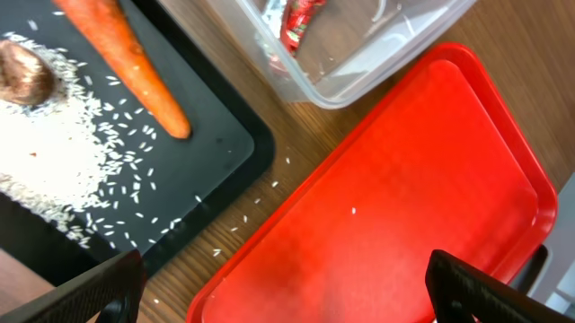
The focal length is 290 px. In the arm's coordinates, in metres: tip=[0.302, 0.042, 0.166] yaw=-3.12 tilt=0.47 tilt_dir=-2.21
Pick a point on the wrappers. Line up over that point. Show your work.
Wrappers: at (301, 21)
Going straight down, the gripper lands at: (230, 182)
Offset right in the image ~ 0.061 m
Offset up in the image ~ 0.141 m
Image right, in the arm's axes = (cos(yaw), sin(yaw)) = (cos(-3.12), sin(-3.12)) = (-1.000, -0.022)
Image up, in the arm's axes = (-sin(yaw), cos(yaw)) = (0.022, -1.000)
Move = offset right * image right + offset up * image up = 0.061 * (-1.000, -0.022) + 0.141 * (0.022, -1.000) = (-0.058, -0.142) m
New position = tip + move = (0.302, 0.042) + (-0.058, -0.142) = (0.244, -0.100) m
Distance to move = sqrt((-0.058)**2 + (-0.142)**2) = 0.153 m
Lined up before the move (within 0.02 m)? 0.153 >= 0.02, so no
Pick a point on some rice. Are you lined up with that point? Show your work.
Rice: at (54, 153)
Going straight down, the gripper lands at: (230, 182)
Offset right in the image ~ -0.132 m
Offset up in the image ~ 0.027 m
Image right, in the arm's axes = (cos(yaw), sin(yaw)) = (cos(-3.12), sin(-3.12)) = (-1.000, -0.022)
Image up, in the arm's axes = (-sin(yaw), cos(yaw)) = (0.022, -1.000)
Move = offset right * image right + offset up * image up = -0.132 * (-1.000, -0.022) + 0.027 * (0.022, -1.000) = (0.133, -0.024) m
New position = tip + move = (0.302, 0.042) + (0.133, -0.024) = (0.435, 0.018) m
Distance to move = sqrt(0.133**2 + (-0.024)**2) = 0.135 m
Lined up (within 0.02 m)? 0.135 >= 0.02, so no
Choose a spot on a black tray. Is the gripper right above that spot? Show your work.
Black tray: at (216, 153)
Going straight down, the gripper lands at: (230, 182)
Offset right in the image ~ -0.011 m
Offset up in the image ~ 0.025 m
Image right, in the arm's axes = (cos(yaw), sin(yaw)) = (cos(-3.12), sin(-3.12)) = (-1.000, -0.022)
Image up, in the arm's axes = (-sin(yaw), cos(yaw)) = (0.022, -1.000)
Move = offset right * image right + offset up * image up = -0.011 * (-1.000, -0.022) + 0.025 * (0.022, -1.000) = (0.012, -0.025) m
New position = tip + move = (0.302, 0.042) + (0.012, -0.025) = (0.314, 0.017) m
Distance to move = sqrt(0.012**2 + (-0.025)**2) = 0.028 m
Lined up (within 0.02 m)? 0.028 >= 0.02, so no
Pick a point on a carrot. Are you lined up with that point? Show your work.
Carrot: at (135, 62)
Going straight down, the gripper lands at: (230, 182)
Offset right in the image ~ -0.069 m
Offset up in the image ~ 0.094 m
Image right, in the arm's axes = (cos(yaw), sin(yaw)) = (cos(-3.12), sin(-3.12)) = (-1.000, -0.022)
Image up, in the arm's axes = (-sin(yaw), cos(yaw)) = (0.022, -1.000)
Move = offset right * image right + offset up * image up = -0.069 * (-1.000, -0.022) + 0.094 * (0.022, -1.000) = (0.071, -0.092) m
New position = tip + move = (0.302, 0.042) + (0.071, -0.092) = (0.373, -0.050) m
Distance to move = sqrt(0.071**2 + (-0.092)**2) = 0.116 m
Lined up (within 0.02 m)? 0.116 >= 0.02, so no
